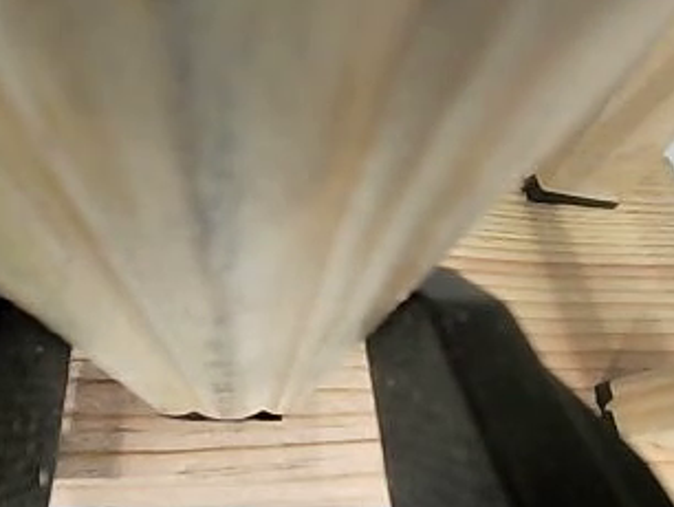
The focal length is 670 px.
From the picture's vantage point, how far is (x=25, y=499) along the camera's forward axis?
0.075 m

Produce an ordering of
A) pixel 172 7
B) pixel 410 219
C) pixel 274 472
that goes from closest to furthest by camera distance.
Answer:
pixel 172 7 < pixel 410 219 < pixel 274 472

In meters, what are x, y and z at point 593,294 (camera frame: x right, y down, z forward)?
(0.083, 0.013, 0.234)

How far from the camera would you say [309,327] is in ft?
0.263

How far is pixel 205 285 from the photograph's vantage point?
0.065m

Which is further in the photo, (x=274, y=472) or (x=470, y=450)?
(x=274, y=472)

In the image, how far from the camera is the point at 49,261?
6.1 cm

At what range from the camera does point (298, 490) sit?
0.598ft

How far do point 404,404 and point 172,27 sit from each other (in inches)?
2.21

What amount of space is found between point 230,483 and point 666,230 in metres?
0.179

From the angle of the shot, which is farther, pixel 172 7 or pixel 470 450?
pixel 470 450

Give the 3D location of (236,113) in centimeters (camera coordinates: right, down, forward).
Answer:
(-0.7, -1.0, 4.7)

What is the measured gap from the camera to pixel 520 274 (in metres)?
0.232

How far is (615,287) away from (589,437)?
0.609 feet

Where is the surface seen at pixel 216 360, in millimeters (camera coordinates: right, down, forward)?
(-16, 14, 86)

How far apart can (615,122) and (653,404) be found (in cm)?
9.1

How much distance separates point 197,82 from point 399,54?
0.014 m

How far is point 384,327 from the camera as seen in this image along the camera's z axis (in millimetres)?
91

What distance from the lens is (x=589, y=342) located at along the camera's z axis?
0.733 feet

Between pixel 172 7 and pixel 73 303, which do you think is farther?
pixel 73 303

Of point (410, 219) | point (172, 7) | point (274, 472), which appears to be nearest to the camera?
point (172, 7)

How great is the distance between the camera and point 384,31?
0.142 ft
